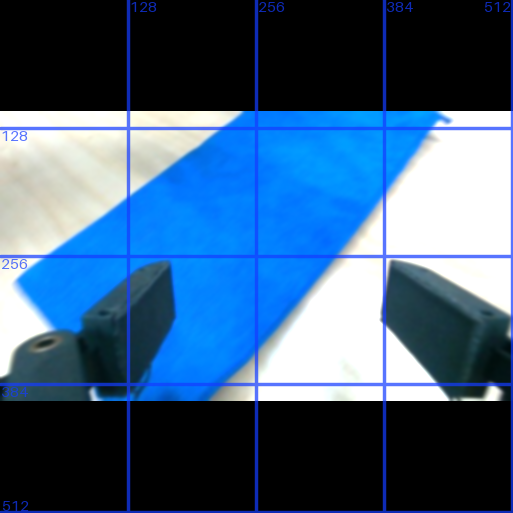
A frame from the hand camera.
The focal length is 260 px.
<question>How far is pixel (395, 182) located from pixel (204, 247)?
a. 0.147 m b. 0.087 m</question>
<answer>a</answer>
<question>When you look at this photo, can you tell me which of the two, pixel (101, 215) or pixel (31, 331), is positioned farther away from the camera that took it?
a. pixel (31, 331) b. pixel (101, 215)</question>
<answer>b</answer>
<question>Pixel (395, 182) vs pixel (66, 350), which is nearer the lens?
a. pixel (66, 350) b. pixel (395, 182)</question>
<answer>a</answer>
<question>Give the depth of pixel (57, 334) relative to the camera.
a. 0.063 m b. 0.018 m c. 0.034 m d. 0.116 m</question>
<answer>a</answer>
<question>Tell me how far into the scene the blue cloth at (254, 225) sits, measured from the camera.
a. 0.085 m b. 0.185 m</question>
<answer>b</answer>
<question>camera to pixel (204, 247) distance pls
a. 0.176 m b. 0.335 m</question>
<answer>a</answer>
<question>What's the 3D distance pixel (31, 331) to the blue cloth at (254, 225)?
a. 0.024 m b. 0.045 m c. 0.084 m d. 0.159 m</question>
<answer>d</answer>
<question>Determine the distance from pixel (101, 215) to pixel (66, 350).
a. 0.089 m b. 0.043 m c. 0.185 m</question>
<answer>c</answer>
